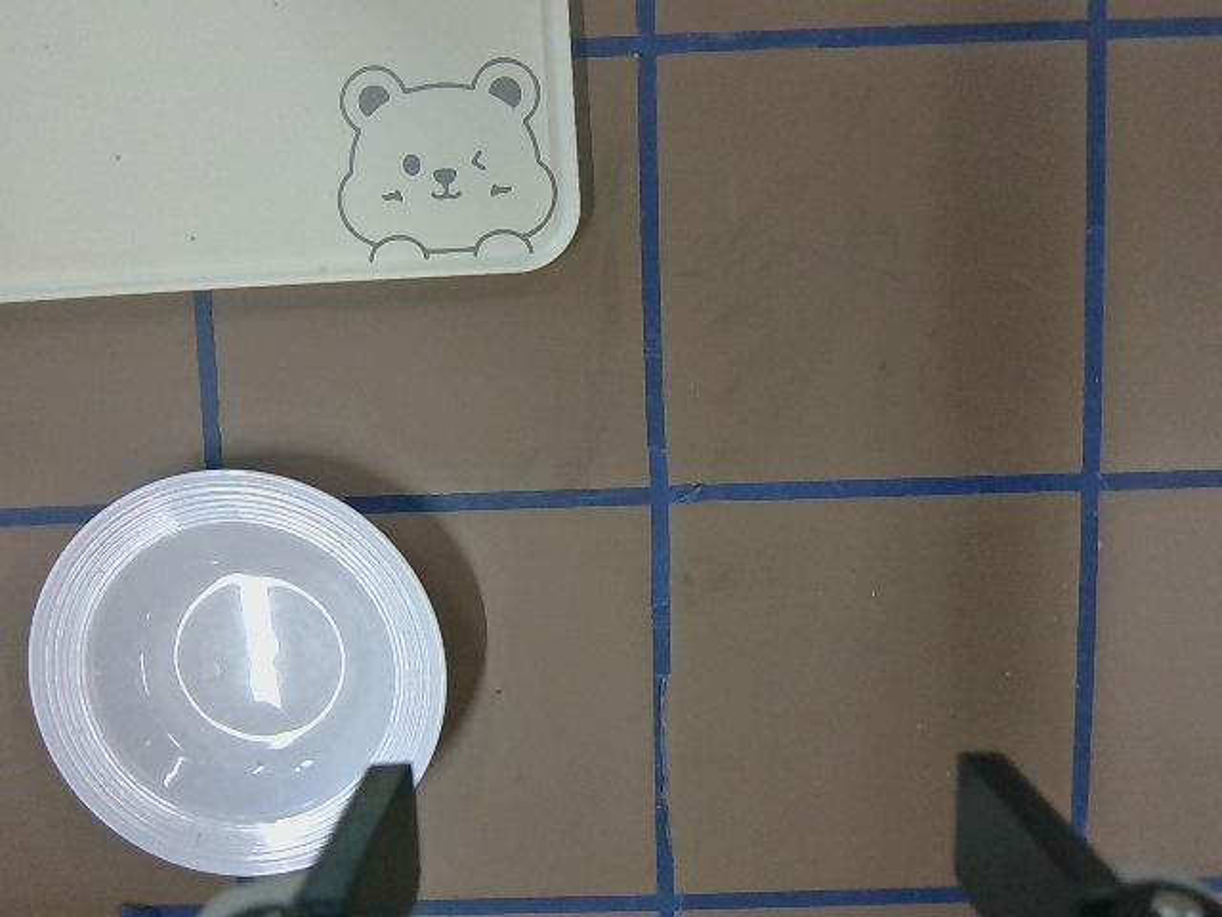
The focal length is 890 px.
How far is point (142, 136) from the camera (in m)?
0.47
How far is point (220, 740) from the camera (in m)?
0.50
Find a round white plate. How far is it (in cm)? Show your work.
Location: (235, 640)
Endpoints: (75, 789), (390, 544)
Size in pixels = sqrt((390 - 75)**2 + (789 - 544)**2) = 399 px
True size ~ 22.2 cm
Distance = focal length * true size / size in pixels = 890 * 22.2 / 399 = 49.5 cm
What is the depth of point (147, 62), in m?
0.47
